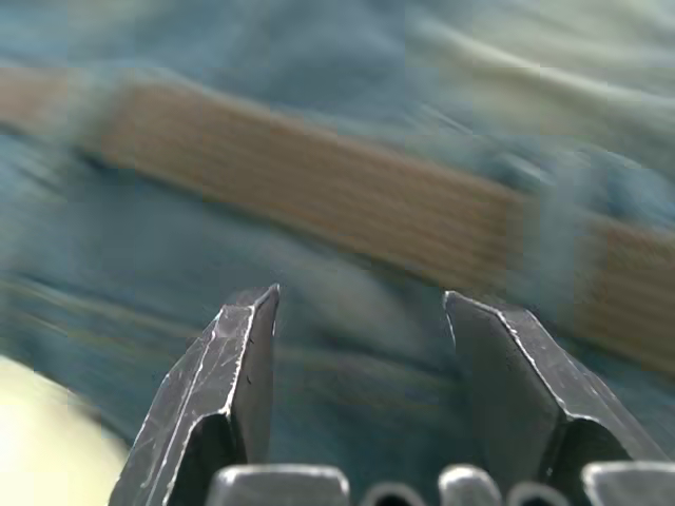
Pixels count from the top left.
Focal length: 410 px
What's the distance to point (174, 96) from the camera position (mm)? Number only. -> 142
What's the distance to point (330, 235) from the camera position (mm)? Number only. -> 120
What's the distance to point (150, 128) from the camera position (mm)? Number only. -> 137
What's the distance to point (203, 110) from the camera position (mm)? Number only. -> 144
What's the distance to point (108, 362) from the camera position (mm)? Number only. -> 129
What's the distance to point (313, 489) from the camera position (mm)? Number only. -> 51
